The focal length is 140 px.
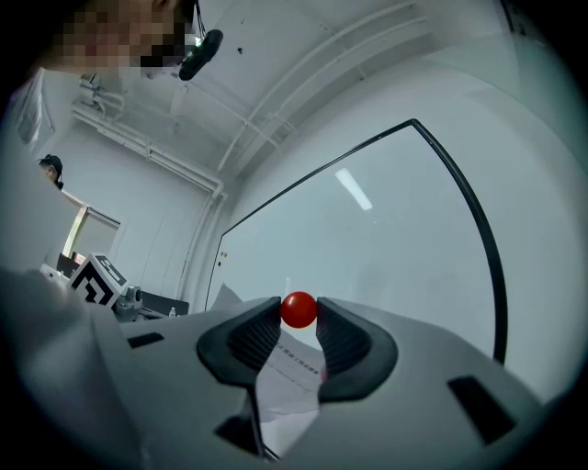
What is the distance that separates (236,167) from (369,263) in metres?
2.70

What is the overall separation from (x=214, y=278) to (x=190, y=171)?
195.5 cm

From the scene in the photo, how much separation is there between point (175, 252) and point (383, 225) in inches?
90.01

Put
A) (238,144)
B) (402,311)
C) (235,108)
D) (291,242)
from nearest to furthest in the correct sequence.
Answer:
1. (402,311)
2. (291,242)
3. (235,108)
4. (238,144)

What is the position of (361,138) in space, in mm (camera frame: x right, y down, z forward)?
(404, -593, 725)

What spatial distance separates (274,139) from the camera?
6.307 feet

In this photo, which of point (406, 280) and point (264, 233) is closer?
point (406, 280)

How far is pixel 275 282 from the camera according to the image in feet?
1.17

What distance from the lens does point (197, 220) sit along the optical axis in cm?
187.2

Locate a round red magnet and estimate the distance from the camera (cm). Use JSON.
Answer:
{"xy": [299, 310], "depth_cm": 9.7}

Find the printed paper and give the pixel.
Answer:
(288, 376)

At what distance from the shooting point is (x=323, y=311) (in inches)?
3.52

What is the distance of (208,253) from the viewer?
1861 millimetres

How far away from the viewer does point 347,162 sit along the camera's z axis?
0.32 metres

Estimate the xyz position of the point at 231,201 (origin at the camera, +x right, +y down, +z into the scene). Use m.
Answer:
(-1.187, -0.562, 2.335)

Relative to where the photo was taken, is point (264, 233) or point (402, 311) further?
point (264, 233)

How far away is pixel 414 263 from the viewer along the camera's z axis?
6.22 inches

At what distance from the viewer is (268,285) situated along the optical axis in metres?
0.37

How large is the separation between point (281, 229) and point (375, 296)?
310 mm
